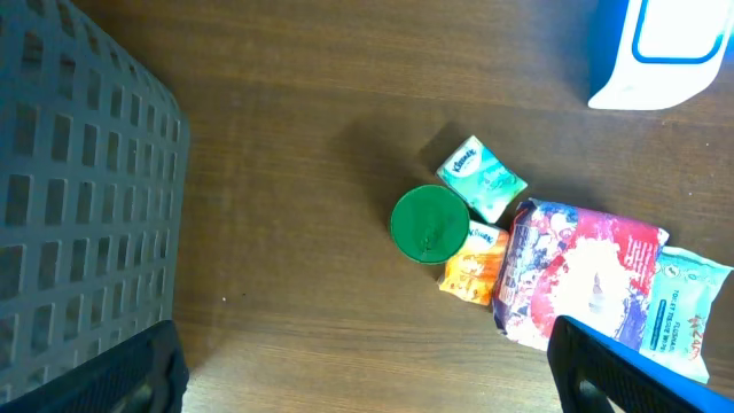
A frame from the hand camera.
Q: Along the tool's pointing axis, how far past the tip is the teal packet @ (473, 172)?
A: 27 centimeters
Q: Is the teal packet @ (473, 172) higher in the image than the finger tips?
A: Yes
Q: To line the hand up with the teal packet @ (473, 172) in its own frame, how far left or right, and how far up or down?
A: 10 centimeters to the right, 6 centimeters down
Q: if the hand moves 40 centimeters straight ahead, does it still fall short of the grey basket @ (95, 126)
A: No
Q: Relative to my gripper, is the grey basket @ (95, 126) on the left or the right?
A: Left
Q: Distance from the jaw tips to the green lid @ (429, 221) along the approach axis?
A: 20 centimeters
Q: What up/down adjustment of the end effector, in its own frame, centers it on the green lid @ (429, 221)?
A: 8 centimeters down
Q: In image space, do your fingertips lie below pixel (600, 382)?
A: No
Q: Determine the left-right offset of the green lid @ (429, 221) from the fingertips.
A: 5 centimeters to the right
